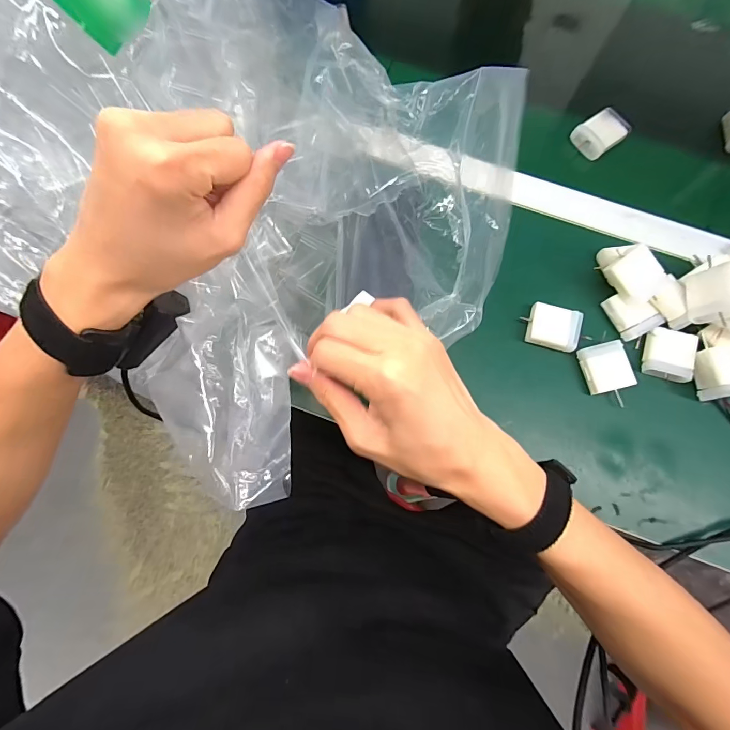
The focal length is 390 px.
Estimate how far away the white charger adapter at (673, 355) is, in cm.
39.5
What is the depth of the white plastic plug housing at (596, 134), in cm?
46.0
